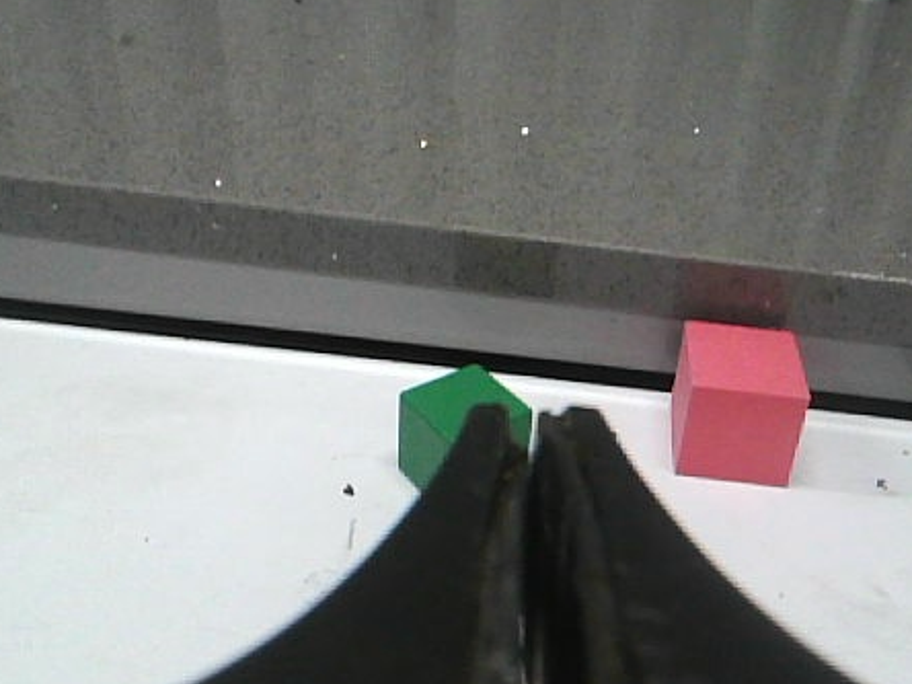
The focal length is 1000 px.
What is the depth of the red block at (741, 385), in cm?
53.2
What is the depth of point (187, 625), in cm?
42.8
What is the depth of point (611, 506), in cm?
9.2
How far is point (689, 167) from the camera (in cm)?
65.7
